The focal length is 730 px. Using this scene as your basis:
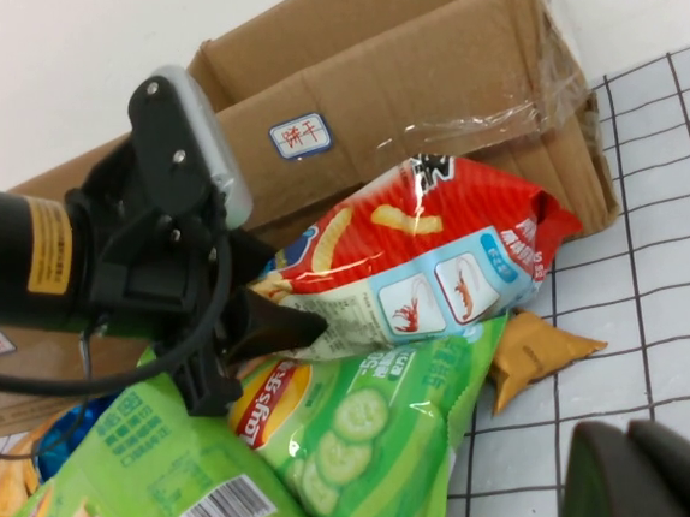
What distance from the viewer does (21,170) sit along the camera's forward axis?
0.778 metres

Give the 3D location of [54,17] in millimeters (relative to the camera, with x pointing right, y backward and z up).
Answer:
(-260, -659, 216)

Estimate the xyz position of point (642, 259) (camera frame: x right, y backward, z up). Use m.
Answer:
(0.186, -0.463, -0.001)

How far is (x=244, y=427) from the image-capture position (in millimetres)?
408

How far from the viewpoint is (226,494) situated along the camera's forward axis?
1.151ft

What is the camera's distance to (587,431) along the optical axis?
0.111 metres

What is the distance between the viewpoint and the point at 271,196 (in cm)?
49.3

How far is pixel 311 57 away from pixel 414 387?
348 mm

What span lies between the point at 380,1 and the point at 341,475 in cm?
38.2

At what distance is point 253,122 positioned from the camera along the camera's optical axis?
454 millimetres

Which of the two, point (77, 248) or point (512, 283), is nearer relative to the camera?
point (77, 248)

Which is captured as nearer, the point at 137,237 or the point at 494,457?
the point at 137,237

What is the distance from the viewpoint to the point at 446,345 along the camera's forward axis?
0.381 meters

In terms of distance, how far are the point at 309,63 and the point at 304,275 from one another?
288 mm

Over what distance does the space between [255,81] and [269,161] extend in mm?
190

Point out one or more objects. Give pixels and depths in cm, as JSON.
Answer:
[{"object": "small orange packet", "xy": [537, 351], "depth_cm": 42.0}]

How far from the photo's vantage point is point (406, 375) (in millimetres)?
372

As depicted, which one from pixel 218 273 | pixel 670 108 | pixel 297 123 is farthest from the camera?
pixel 670 108
